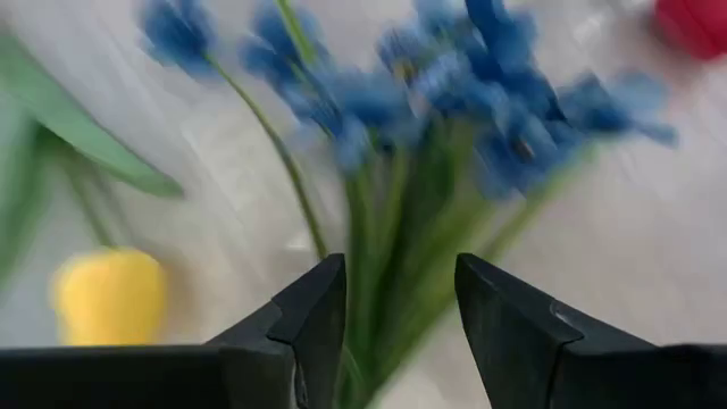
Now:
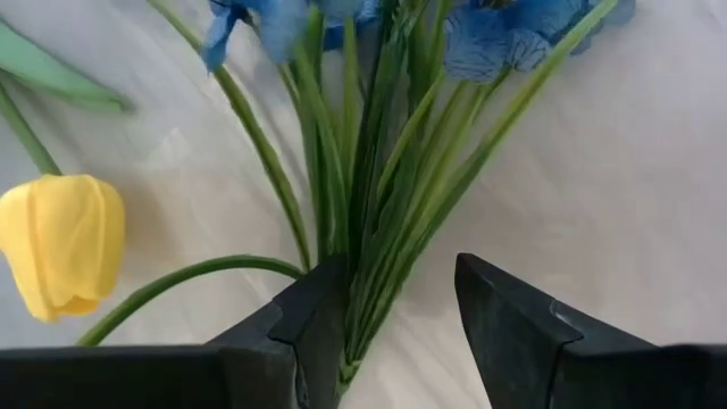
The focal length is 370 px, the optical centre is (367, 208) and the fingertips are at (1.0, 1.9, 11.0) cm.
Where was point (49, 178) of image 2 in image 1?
[106, 252]
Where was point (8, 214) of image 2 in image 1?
[75, 282]
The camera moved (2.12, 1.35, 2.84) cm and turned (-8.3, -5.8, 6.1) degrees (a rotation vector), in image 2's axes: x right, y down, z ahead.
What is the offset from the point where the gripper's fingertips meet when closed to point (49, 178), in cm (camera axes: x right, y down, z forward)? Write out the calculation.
Same point in image 1: (106, 252)
Lens distortion: small
Without the rotation = (106, 252) rotated by (8.3, 5.8, -6.1) degrees = (164, 221)
Disparity in x = 164 - 49 = 115 px
Pixels from centre = 164 - 367 = -203 px
Depth = (focal length · move right - pixels from centre · move ahead) / disparity = (370 · 2.12 - (-203) · 2.84) / 115 = (784.4 - (-576.52)) / 115 = 1360.92 / 115 = 11.8 cm
Right of the camera ≈ -10.3 cm
Down from the camera ≈ -0.9 cm
Offset = (right, down, depth) - fingertips = (-10.3, -0.9, 11.8) - (1.0, 1.9, 11.0) = (-11.3, -2.8, 0.8) cm
Between the fingers? no
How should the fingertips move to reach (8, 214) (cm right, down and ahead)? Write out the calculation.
Same point in image 1: (75, 282)
Lens distortion: small
Without the rotation = (75, 282) rotated by (8.3, 5.8, -6.1) degrees = (143, 250)
Disparity in x = 143 - 8 = 135 px
Pixels from centre = 143 - 367 = -224 px
Depth = (focal length · move right - pixels from centre · move ahead) / disparity = (370 · 2.12 - (-224) · 2.84) / 135 = (784.4 - (-636.16)) / 135 = 1420.56 / 135 = 10.5 cm
Right of the camera = (x - centre x) · depth / focal length = (8 - 367) · 10.5 / 370 = -10.2 cm
Down from the camera = (y - centre y) · depth / focal length = (214 - 208) · 10.5 / 370 = 0.2 cm
Offset = (right, down, depth) - fingertips = (-10.2, 0.2, 10.5) - (1.0, 1.9, 11.0) = (-11.2, -1.7, -0.5) cm
Between the fingers? no
